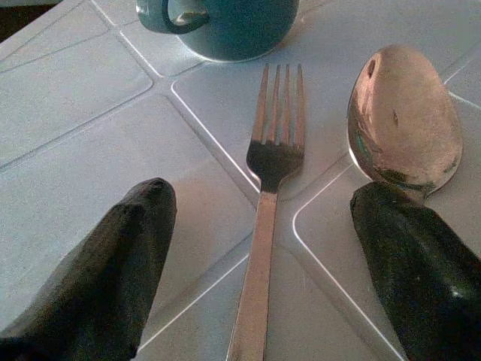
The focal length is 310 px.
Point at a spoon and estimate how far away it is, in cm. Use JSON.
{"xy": [404, 125], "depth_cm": 11.1}
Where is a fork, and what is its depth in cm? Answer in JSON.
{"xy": [269, 188], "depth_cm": 11.4}
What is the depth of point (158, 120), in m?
0.139
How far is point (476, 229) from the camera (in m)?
0.099
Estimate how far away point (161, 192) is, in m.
0.089
